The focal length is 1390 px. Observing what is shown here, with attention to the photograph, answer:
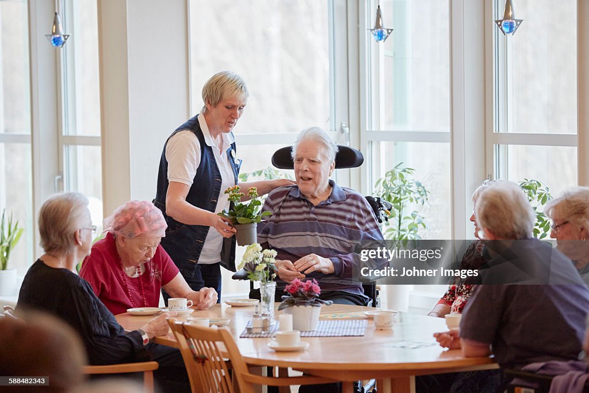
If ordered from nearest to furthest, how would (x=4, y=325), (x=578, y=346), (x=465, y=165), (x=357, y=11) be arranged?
(x=4, y=325), (x=578, y=346), (x=465, y=165), (x=357, y=11)

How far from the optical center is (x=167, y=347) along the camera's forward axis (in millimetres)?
5578

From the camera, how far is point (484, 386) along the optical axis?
5596 mm

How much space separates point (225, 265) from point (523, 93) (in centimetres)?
214

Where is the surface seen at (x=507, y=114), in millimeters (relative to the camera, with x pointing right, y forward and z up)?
(1245, 8134, 479)

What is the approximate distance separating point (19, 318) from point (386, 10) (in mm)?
6566

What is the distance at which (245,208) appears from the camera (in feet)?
19.8

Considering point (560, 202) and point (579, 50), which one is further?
point (579, 50)

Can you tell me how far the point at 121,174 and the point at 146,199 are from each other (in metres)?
0.22

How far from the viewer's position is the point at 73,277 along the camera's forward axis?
4.89 m

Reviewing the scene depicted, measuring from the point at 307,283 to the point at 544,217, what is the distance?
260 cm

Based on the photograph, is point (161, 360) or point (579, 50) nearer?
point (161, 360)

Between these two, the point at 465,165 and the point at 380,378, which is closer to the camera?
the point at 380,378

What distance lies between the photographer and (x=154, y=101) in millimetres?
8639

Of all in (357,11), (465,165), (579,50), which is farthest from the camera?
(357,11)

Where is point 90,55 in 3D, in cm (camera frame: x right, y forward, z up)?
(-150, 1026, 104)

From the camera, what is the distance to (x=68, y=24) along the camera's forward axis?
412 inches

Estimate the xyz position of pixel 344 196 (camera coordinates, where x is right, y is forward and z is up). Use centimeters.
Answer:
(25, 702, 0)

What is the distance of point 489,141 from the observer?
8.30 meters

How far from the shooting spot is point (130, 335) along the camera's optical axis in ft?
16.6

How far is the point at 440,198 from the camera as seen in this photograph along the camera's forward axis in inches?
351

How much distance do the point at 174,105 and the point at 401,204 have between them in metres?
1.59

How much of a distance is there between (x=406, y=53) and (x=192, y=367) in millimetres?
4630
